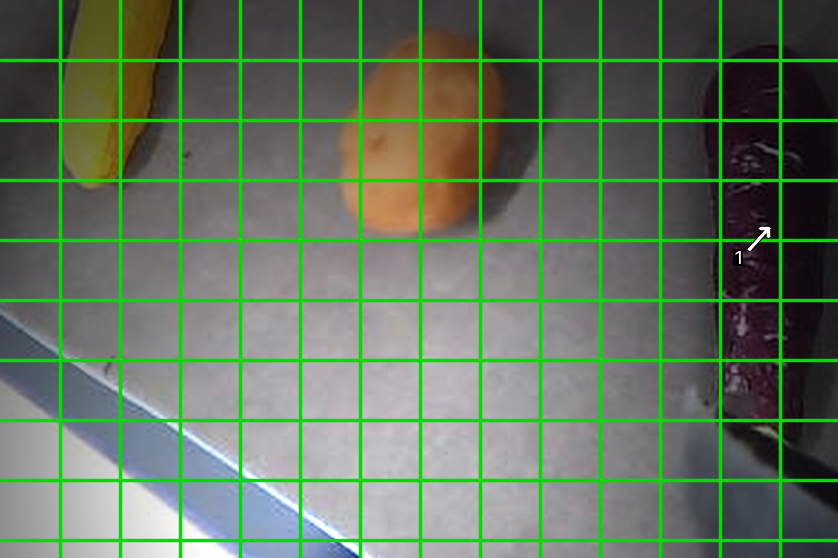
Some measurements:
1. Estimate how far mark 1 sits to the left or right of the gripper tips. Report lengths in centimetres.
16.2 centimetres right
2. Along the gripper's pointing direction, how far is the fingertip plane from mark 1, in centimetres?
25.0 centimetres
